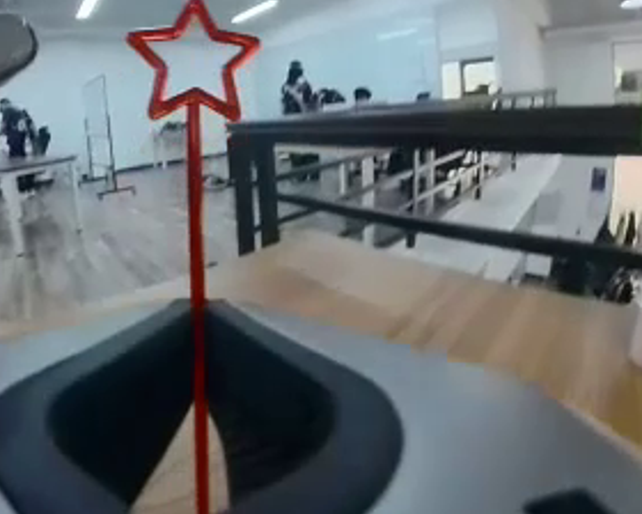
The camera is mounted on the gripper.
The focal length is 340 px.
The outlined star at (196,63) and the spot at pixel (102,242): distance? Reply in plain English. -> ~13.6 ft
